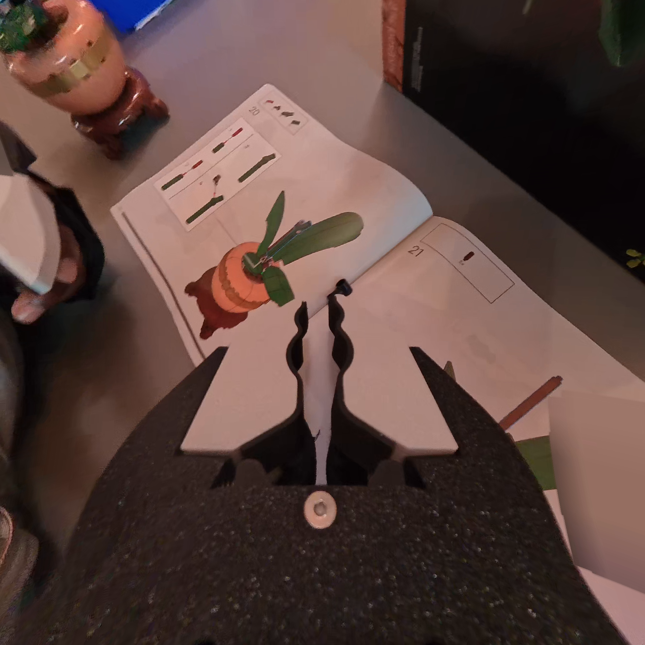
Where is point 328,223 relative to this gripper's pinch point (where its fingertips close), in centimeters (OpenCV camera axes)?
(0.5, -5.5, 3.5)

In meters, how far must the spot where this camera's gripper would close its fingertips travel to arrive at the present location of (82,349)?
0.191

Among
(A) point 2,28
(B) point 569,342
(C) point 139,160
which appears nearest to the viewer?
(B) point 569,342

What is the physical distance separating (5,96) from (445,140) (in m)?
0.512

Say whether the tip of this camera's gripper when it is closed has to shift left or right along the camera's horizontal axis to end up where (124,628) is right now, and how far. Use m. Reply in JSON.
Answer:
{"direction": "left", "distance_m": 0.026}

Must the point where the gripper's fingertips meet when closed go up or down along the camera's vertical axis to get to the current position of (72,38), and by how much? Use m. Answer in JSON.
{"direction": "up", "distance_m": 0.189}

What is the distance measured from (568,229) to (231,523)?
8.16 inches

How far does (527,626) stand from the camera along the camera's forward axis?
38 millimetres

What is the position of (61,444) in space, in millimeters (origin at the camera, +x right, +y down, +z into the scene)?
(-178, 83, 184)

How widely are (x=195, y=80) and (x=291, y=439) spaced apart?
346 mm

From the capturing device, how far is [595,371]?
0.435 feet

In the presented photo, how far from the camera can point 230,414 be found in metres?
0.071

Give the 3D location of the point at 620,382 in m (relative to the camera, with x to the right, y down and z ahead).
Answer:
(0.143, 0.029, 0.130)

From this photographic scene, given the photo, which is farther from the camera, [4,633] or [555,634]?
[4,633]

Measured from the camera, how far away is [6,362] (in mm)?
182

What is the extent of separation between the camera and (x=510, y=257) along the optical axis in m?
0.156

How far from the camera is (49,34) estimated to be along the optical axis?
189 millimetres

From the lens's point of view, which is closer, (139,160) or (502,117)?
(502,117)

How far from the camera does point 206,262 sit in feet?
0.654

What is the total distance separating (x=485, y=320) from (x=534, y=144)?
3.76 inches

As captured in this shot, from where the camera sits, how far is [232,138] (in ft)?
0.752

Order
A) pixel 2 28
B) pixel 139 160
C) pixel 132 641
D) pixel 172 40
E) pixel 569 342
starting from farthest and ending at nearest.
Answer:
pixel 172 40 → pixel 139 160 → pixel 2 28 → pixel 569 342 → pixel 132 641

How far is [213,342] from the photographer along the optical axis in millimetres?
179

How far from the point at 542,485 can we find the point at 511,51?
0.662ft

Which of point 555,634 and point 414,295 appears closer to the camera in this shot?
point 555,634

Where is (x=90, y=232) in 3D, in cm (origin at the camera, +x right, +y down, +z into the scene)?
(-15.8, -6.1, 18.4)

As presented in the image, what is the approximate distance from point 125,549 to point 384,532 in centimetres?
4.3
